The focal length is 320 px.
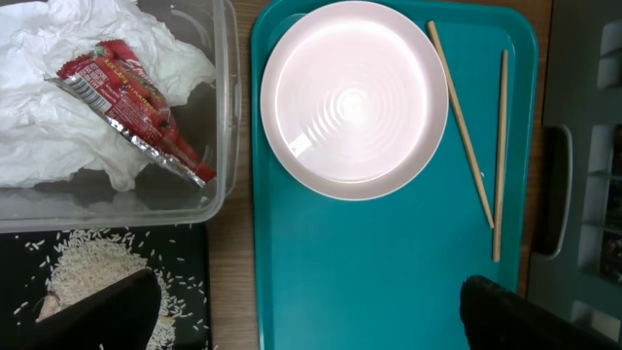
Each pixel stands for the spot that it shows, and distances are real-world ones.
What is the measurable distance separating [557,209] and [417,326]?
209 millimetres

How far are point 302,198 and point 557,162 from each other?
0.29 meters

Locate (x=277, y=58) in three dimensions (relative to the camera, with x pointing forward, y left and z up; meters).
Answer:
(0.285, 0.031, 0.106)

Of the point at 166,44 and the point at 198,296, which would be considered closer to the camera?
the point at 166,44

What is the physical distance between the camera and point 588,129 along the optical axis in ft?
1.05

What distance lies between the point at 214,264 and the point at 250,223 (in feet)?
0.18

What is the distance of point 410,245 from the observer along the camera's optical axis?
1.158 ft

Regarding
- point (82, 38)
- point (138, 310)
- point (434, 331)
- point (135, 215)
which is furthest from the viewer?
point (434, 331)

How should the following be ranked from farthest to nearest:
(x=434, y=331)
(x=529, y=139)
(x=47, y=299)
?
(x=434, y=331) → (x=529, y=139) → (x=47, y=299)

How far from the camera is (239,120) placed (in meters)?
0.30

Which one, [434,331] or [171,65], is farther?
[434,331]

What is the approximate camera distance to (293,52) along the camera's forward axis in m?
0.29

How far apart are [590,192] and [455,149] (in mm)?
140

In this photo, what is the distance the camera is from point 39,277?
285mm

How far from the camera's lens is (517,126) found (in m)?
0.35

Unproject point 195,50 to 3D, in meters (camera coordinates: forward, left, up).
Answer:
(0.255, 0.094, 0.102)

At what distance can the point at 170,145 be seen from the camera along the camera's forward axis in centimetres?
24.9

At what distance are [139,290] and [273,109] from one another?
0.757 ft

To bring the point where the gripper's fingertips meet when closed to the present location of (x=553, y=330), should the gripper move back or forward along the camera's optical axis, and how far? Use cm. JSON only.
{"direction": "back", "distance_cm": 3.3}

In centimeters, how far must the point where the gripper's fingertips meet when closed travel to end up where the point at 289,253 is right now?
23.9

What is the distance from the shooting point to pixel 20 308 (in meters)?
0.29

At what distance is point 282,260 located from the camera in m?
0.33

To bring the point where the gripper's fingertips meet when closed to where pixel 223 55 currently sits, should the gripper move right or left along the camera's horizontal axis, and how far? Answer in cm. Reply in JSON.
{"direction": "left", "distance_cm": 5.4}

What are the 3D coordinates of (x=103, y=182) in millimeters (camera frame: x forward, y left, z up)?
(274, 182, -6)

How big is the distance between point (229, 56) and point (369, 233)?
0.23 meters

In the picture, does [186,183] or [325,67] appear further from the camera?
[325,67]

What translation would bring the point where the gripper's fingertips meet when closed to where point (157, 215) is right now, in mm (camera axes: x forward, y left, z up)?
(110, 99, 8)
